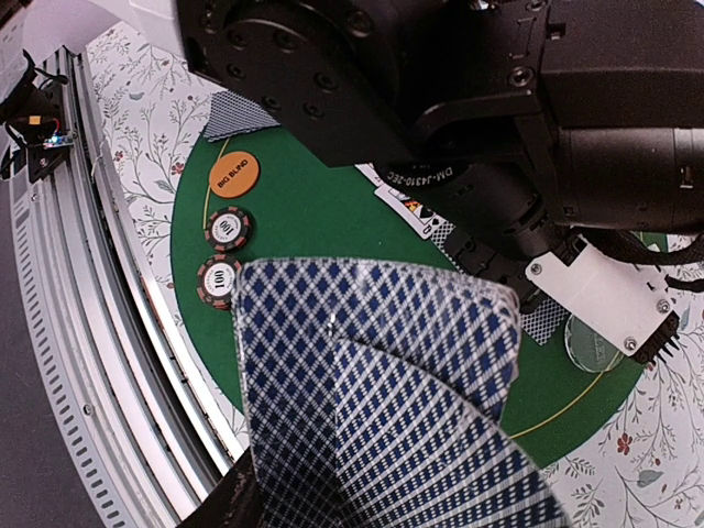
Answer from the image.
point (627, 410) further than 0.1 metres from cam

Yep

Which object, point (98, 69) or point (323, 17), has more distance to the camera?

Point (98, 69)

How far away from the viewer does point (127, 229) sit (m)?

Approximately 0.323 metres

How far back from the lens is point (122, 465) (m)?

Approximately 0.252 metres

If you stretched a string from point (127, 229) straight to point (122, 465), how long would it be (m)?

Approximately 0.223 metres

